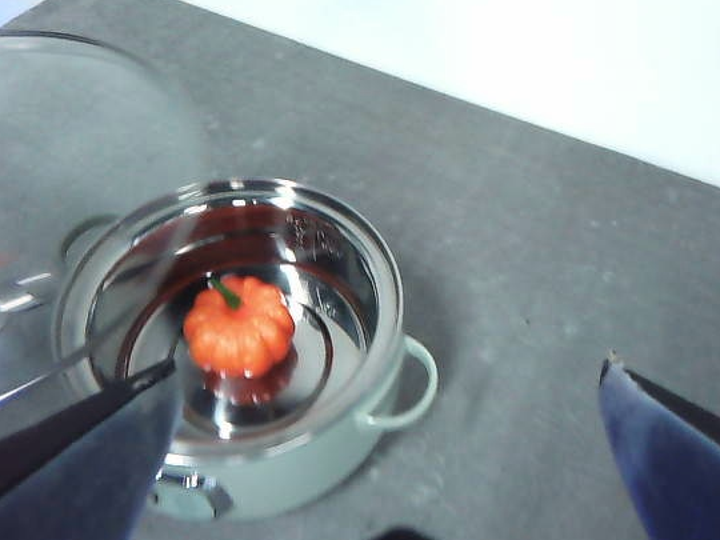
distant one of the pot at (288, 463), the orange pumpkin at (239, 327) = the orange pumpkin
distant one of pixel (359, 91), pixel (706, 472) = pixel (359, 91)
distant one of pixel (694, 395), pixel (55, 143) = pixel (55, 143)
